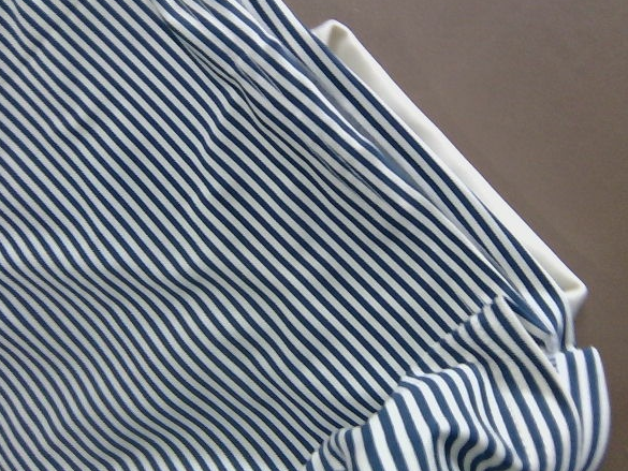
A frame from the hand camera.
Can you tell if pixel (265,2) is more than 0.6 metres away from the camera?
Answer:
No
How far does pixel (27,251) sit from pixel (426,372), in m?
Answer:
0.216 metres
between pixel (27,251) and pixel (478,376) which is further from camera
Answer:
Pixel (27,251)
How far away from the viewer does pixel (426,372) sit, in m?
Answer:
0.228 metres
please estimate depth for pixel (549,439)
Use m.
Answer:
0.197 metres
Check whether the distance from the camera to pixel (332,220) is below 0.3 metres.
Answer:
Yes
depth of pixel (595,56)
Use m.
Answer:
0.218 metres
